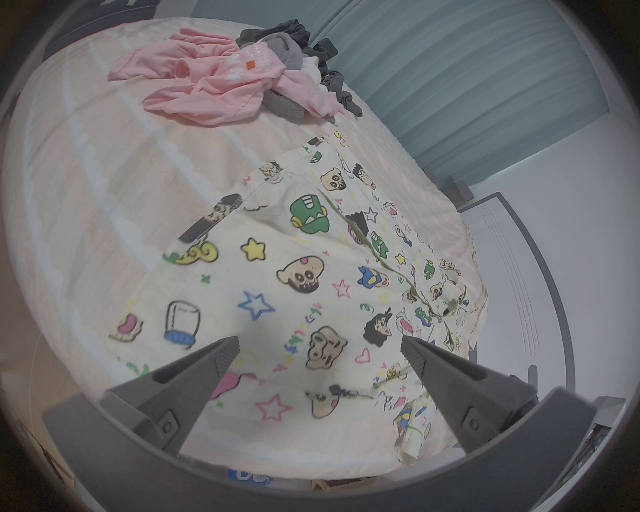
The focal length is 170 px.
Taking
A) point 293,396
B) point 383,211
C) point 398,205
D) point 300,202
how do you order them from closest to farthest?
1. point 293,396
2. point 300,202
3. point 383,211
4. point 398,205

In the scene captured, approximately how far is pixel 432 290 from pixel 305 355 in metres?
0.352

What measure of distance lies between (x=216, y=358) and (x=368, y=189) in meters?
0.337

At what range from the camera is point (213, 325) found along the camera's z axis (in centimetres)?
10.9

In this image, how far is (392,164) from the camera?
521 mm

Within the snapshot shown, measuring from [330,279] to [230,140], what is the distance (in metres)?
0.201

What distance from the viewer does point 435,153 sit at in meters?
1.152

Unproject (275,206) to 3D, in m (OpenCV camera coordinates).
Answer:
(-0.041, -0.047, 0.159)

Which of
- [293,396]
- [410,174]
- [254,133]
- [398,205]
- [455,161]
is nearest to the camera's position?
[293,396]

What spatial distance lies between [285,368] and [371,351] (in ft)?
0.358

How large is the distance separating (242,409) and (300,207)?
184 millimetres

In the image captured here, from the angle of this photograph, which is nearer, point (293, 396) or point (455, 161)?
point (293, 396)

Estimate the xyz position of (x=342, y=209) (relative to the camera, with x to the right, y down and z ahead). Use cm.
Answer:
(3.3, -6.4, 23.1)

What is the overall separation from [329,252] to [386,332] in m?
0.130

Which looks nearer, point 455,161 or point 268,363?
point 268,363

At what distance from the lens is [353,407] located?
5.47 inches

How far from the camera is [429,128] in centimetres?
100.5

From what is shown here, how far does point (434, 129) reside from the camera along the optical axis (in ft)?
3.279

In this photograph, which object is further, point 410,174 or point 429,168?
point 429,168

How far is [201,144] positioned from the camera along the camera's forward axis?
0.479 ft

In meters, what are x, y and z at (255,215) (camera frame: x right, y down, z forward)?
(-0.058, -0.037, 0.150)

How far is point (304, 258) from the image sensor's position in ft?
0.569

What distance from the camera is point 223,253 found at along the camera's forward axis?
131 millimetres
